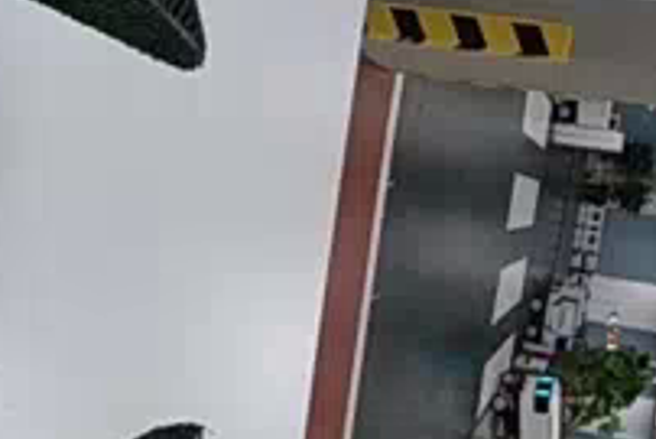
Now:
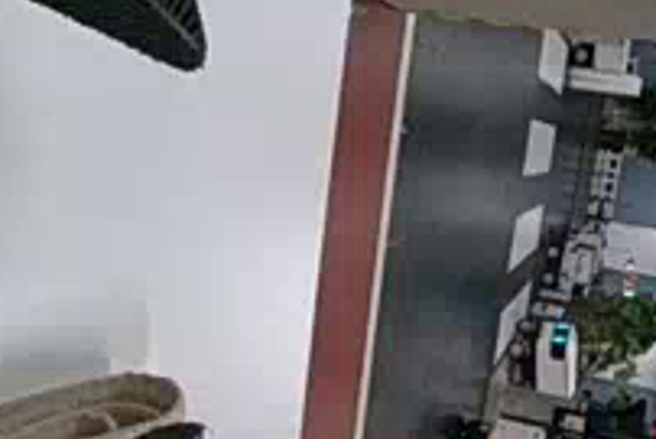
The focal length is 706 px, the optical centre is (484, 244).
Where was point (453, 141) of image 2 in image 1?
[440, 193]
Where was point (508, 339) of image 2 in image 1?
[491, 393]
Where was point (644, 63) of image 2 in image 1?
[626, 119]
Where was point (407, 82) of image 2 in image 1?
[395, 137]
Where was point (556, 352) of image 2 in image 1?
[540, 406]
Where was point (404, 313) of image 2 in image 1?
[388, 367]
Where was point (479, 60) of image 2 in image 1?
[464, 117]
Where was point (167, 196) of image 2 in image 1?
[188, 283]
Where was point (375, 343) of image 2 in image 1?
[358, 397]
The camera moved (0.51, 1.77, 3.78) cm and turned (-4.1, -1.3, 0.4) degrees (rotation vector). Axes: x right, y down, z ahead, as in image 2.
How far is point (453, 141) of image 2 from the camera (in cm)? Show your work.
In image 1: (440, 193)
Lens distortion: small
With the camera's turn undone = (440, 193) rotated by (4.1, 1.3, -0.4) degrees = (455, 142)
Parallax in x = 455 - 453 = 2 px, too small to triangulate
Depth by eye ~ 405.6 cm
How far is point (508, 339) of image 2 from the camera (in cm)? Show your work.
In image 1: (491, 393)
Lens distortion: small
With the camera's turn undone = (491, 393) rotated by (4.1, 1.3, -0.4) degrees = (508, 341)
Parallax in y = 341 - 339 = 2 px, too small to triangulate
Depth by eye ~ 740.9 cm
